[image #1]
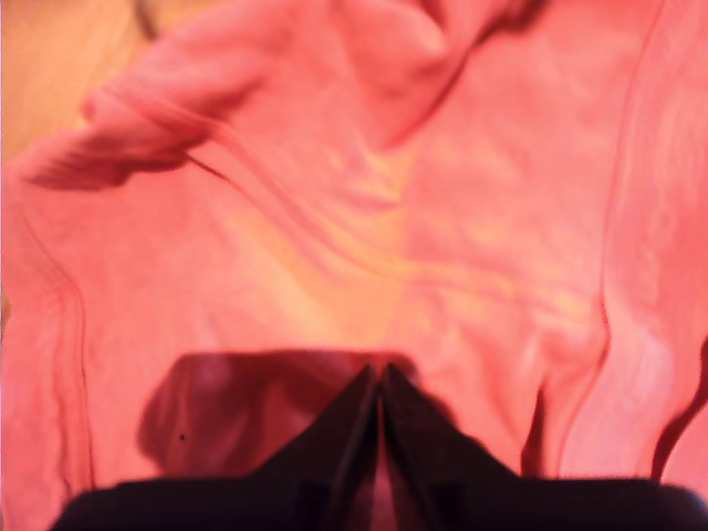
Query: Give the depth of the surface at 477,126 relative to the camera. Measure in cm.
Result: about 16.0 centimetres
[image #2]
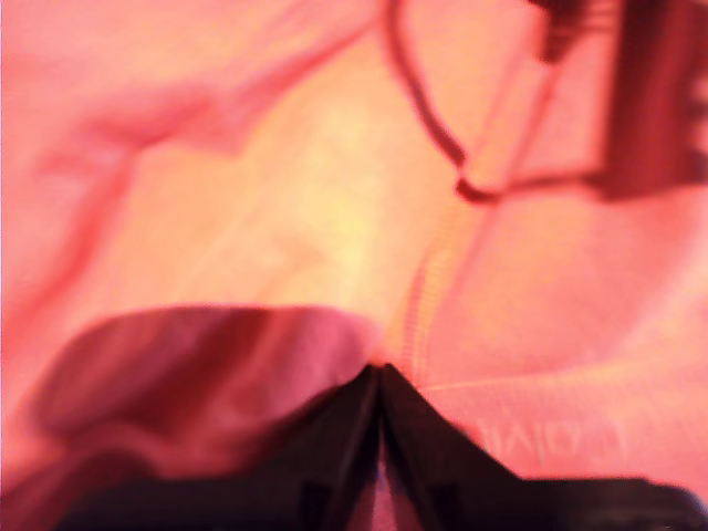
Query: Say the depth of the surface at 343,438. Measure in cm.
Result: about 9.2 centimetres
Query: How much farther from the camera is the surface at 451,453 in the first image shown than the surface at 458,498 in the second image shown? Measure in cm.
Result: 2.9 centimetres
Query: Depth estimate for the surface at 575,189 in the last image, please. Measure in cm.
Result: about 15.7 centimetres
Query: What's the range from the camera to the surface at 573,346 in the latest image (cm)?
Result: about 15.1 centimetres
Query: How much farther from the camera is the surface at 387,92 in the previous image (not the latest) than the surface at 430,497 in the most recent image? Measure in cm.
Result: 8.8 centimetres
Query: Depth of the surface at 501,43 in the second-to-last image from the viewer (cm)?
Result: about 15.9 centimetres
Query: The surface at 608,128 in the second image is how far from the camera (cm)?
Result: about 15.7 centimetres
